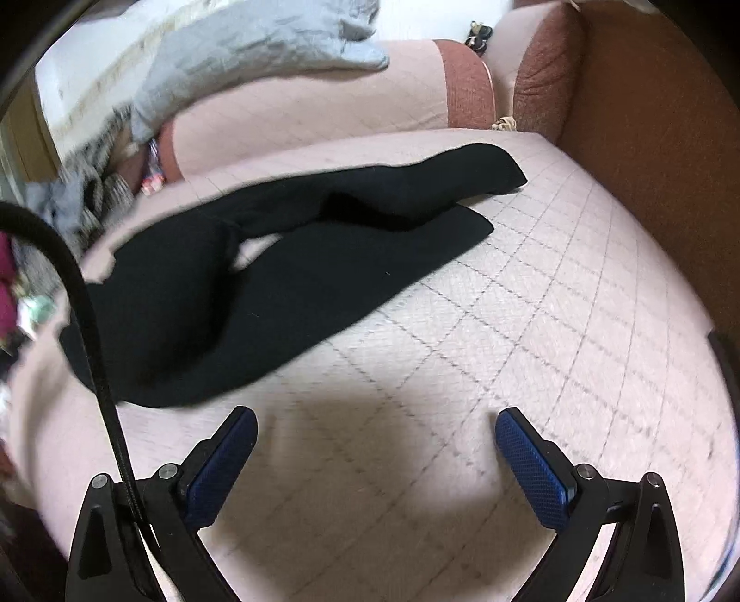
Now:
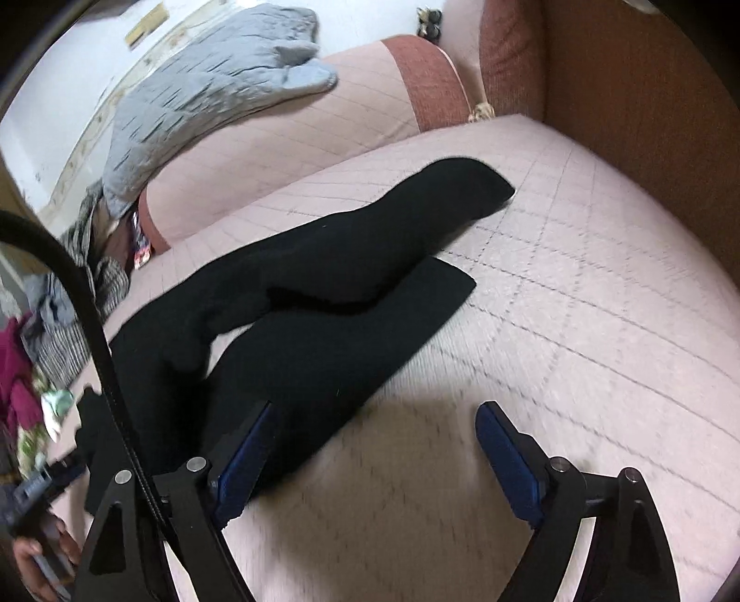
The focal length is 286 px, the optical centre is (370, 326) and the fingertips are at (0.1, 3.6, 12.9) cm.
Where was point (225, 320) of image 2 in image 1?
[259, 226]
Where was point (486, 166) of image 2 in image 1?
[511, 157]
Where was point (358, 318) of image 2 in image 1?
[400, 234]
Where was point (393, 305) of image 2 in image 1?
[430, 229]
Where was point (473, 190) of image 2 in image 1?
[500, 169]
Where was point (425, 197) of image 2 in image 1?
[460, 165]
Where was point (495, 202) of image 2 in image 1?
[510, 185]
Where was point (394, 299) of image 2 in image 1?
[431, 225]
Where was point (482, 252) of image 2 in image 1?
[497, 215]
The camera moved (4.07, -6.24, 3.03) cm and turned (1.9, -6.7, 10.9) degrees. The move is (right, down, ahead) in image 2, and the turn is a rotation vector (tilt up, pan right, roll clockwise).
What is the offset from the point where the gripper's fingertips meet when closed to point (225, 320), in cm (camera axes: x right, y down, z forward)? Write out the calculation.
Match in image 1: (259, 226)
Lens distortion: too large to triangulate
Depth by eye ≈ 21.4 cm
Right of the camera ≈ -11.9 cm
Down from the camera ≈ -0.5 cm
Offset = (right, down, depth) - fingertips = (-11.9, -0.5, 21.4) - (0.1, 3.6, 12.9) = (-12.0, -4.1, 8.5) cm
Between the fingers? no
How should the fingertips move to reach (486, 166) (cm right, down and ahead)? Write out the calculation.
Match in image 1: (511, 157)
Lens distortion: too large to triangulate
Depth by eye ≈ 17.9 cm
Right of the camera ≈ 8.8 cm
Down from the camera ≈ -12.1 cm
Offset = (right, down, depth) - fingertips = (8.8, -12.1, 17.9) - (0.1, 3.6, 12.9) = (8.7, -15.7, 5.0) cm
Between the fingers? no
